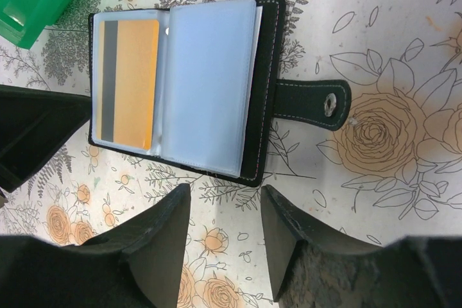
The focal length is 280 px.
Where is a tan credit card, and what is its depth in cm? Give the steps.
Pixel: (128, 36)
Edge pixels: (122, 144), (129, 21)
Size in the image = √((129 − 122)² + (144 − 21)²) = 123 px
Actual size ≈ 8.2 cm
Depth = focal length × actual size ÷ size in the image = 280 × 8.2 ÷ 123 = 18.7 cm
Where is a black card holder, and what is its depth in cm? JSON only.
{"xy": [308, 102], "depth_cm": 14.8}
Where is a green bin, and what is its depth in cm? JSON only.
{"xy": [18, 18], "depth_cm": 20.8}
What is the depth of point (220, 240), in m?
0.184
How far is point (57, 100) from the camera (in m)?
0.196
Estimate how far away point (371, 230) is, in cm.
14.0
